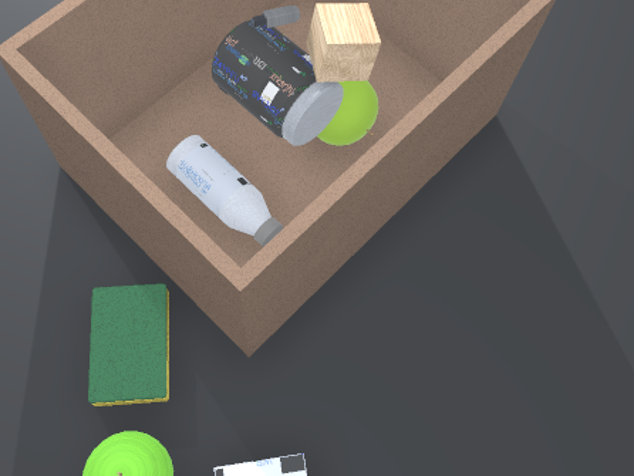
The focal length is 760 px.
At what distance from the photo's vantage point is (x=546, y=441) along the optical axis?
2.477 ft

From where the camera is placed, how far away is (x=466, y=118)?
766 millimetres

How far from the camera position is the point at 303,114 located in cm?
71.9

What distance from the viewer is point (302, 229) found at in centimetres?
58.4

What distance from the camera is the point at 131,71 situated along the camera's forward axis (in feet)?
2.572

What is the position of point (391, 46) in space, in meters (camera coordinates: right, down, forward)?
(0.091, -0.232, 0.911)

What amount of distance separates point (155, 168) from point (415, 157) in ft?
0.982

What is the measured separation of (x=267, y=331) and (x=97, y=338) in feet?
0.541

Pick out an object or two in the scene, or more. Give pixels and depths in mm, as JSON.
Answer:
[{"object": "bottle", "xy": [222, 189], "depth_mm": 778}, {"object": "plug", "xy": [277, 16], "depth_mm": 740}, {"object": "jar", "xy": [275, 83], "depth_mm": 722}]

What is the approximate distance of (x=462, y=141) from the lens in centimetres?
84.0

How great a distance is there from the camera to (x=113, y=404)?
2.422ft

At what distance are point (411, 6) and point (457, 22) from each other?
2.52 inches

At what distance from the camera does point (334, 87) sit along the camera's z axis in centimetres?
73.2

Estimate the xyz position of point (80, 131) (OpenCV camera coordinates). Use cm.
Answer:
(-19.0, -8.6, 60.5)
